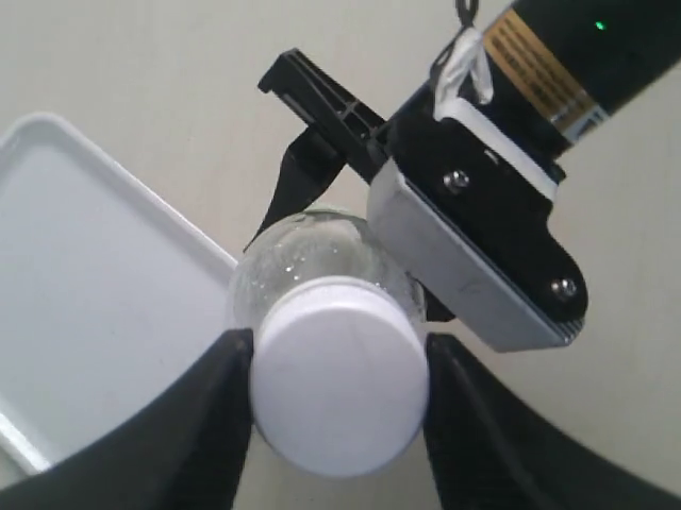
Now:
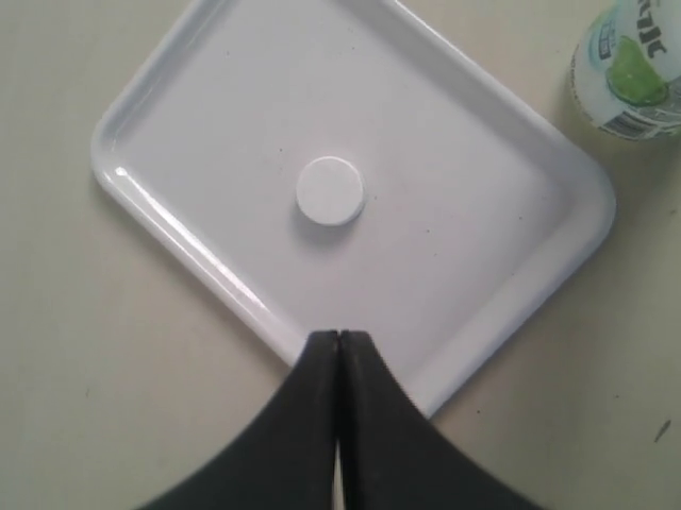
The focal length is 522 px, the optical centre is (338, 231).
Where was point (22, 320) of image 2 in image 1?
out of view
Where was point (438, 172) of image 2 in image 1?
[164, 305]
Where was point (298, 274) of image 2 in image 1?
[49, 401]
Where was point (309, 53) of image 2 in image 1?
[57, 209]
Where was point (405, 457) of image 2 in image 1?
on the gripper
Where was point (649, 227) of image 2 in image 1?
hidden
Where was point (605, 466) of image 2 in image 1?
out of view
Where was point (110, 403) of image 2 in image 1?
out of view
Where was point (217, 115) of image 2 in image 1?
out of view
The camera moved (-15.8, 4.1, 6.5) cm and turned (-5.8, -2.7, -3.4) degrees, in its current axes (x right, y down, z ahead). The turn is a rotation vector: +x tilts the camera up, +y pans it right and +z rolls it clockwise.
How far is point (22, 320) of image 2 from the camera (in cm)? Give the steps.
Same point in image 1: out of view, so can't triangulate
Estimated depth: about 33.9 cm
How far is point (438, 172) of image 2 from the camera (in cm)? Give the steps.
Same point in image 1: (164, 305)
Lens distortion: small
Without the rotation = (164, 305) rotated by (5.8, 2.7, 3.4) degrees = (190, 242)
Shift in x = 190 - 438 = -248 px
Pixels from centre = 190 - 338 = -148 px
Depth = (focal length * move right - pixels from centre * move ahead) / shift = (522 * (-15.8) - (-148) * 6.5) / (-248) = (-8247.6 - (-962)) / (-248) = -7285.6 / (-248) = 29.4 cm
